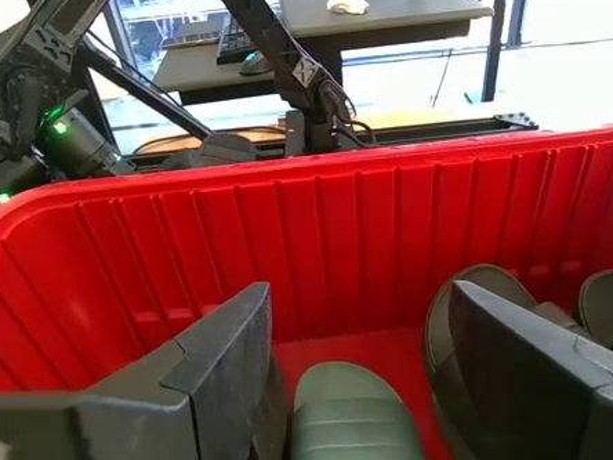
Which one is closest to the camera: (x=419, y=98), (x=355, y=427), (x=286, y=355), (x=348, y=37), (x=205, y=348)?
(x=205, y=348)

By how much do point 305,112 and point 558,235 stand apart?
43.5cm

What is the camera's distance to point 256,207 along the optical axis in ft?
1.198

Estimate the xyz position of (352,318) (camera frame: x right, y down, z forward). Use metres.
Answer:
(0.048, 0.089, 0.451)

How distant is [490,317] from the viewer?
82mm

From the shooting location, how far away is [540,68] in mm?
3042

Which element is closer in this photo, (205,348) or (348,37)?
(205,348)

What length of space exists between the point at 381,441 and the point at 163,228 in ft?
0.770

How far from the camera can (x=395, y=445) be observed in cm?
31.2

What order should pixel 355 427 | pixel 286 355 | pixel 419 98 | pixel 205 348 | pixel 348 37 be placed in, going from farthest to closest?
pixel 419 98, pixel 348 37, pixel 286 355, pixel 355 427, pixel 205 348

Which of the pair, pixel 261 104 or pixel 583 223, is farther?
pixel 261 104

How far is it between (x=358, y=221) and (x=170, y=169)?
1.414ft

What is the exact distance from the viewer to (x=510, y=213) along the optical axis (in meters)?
0.384

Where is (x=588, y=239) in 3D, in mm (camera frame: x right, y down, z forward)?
(266, 9, 406)

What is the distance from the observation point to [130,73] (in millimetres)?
692

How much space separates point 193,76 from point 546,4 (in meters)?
3.143

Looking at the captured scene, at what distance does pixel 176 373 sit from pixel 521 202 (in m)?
0.381

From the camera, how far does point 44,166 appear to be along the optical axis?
1.415 ft

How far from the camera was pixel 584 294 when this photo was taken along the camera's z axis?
0.321 meters

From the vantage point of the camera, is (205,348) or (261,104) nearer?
(205,348)

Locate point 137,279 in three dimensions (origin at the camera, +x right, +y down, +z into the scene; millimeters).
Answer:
(-149, 44, 400)

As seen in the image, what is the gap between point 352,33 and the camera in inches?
38.52

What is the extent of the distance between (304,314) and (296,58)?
0.388 m
